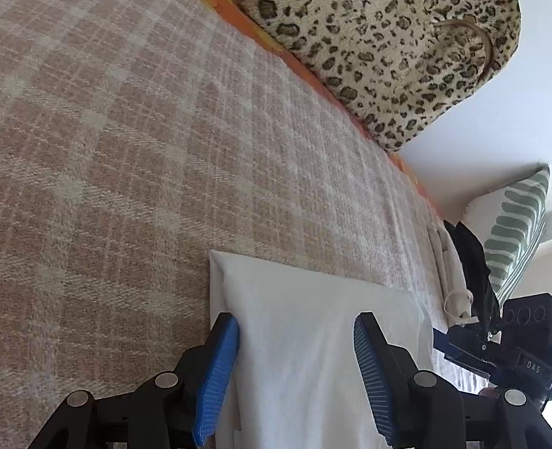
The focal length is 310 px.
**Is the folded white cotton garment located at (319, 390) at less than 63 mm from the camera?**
no

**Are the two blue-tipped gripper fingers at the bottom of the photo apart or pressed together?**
The two blue-tipped fingers are apart.

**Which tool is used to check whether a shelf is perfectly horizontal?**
A spirit level

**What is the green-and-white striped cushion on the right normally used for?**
It is normally used to support or rest the head or body comfortably.

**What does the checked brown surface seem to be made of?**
Woven fabric

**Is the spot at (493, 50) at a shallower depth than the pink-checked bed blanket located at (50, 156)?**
no

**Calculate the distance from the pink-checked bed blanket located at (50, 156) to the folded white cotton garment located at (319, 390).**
It's about 160 mm.

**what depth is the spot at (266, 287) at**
It's roughly 141 mm from the lens.

